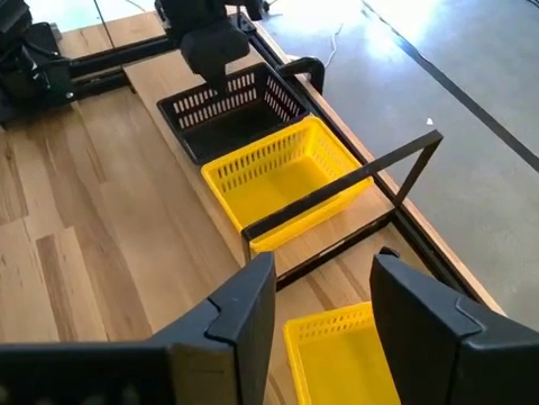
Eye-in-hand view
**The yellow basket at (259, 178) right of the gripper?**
No.

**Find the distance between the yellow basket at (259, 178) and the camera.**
Approx. 46.6 cm.

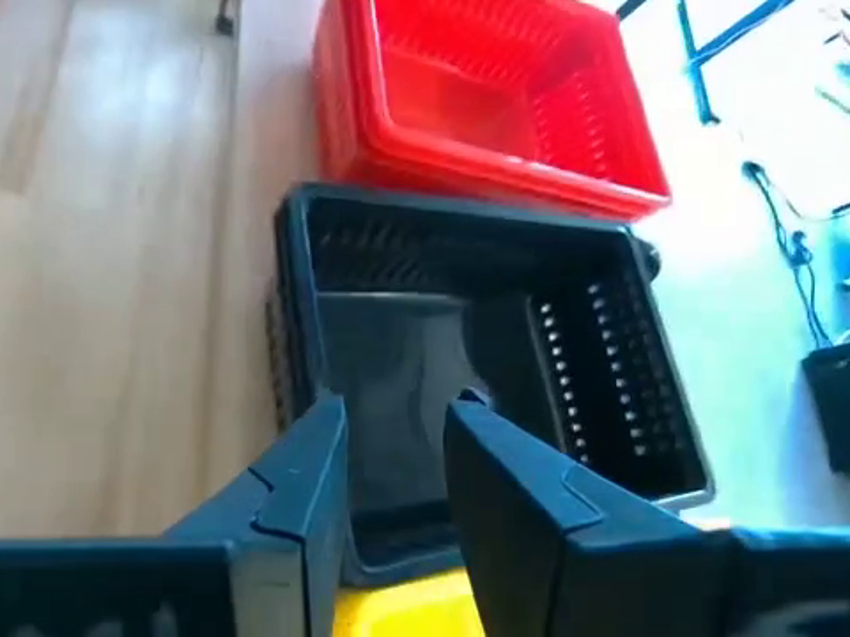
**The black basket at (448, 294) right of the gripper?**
Yes.

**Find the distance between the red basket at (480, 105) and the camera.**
Approx. 39.7 cm.

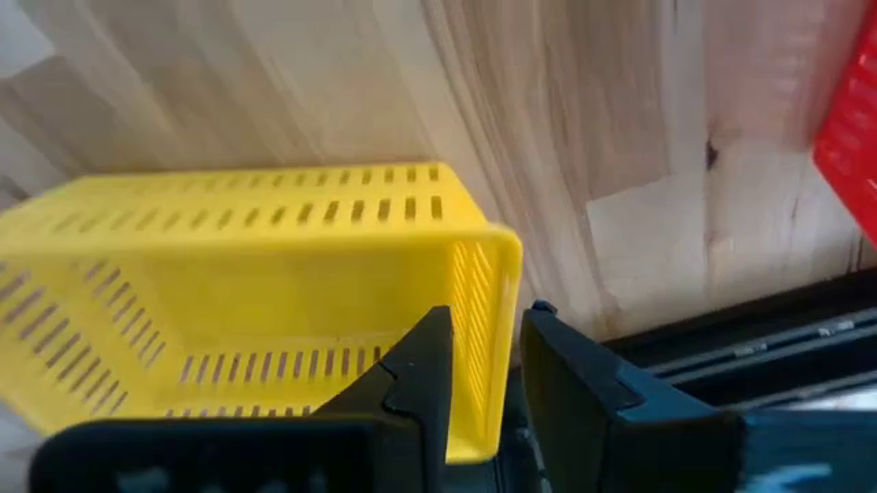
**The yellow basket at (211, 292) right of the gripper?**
No.

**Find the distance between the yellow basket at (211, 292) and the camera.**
Approx. 18.1 cm.

